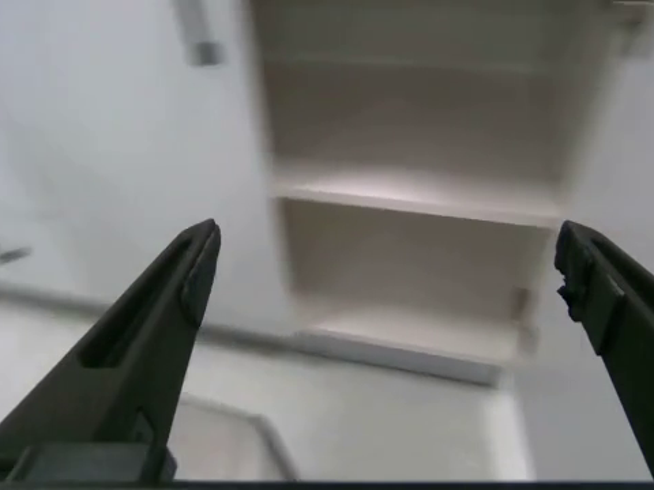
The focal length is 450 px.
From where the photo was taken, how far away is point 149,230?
70.5 cm

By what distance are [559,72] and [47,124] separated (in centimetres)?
74.0

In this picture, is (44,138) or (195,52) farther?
(44,138)

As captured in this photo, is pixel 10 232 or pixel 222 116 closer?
pixel 222 116

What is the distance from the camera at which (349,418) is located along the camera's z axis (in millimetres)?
764

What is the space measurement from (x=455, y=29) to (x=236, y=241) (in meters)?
0.573

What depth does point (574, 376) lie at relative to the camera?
1.491 ft

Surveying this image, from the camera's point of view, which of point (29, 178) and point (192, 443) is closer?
point (192, 443)

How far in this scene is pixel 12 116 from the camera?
632mm

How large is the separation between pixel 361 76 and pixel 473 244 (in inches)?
15.40

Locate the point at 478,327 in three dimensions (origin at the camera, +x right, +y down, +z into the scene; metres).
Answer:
(0.247, 0.135, 0.711)

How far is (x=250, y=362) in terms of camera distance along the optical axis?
2.844ft

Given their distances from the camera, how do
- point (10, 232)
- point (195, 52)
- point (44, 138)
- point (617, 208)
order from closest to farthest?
1. point (617, 208)
2. point (195, 52)
3. point (44, 138)
4. point (10, 232)

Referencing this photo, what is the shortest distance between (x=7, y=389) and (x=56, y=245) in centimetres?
32.5

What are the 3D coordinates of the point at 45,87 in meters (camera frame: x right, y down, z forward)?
(-0.353, -0.198, 0.582)

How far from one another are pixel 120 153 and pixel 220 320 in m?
0.334

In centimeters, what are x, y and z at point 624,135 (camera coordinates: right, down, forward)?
(26.1, -9.6, 37.0)

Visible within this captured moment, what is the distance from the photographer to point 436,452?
704 millimetres

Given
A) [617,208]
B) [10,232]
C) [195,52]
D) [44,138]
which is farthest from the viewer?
[10,232]

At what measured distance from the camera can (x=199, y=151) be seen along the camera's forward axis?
0.576 meters

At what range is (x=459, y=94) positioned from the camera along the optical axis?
0.775 meters

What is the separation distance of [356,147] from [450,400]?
18.25 inches

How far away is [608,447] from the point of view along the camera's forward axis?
1.259 ft
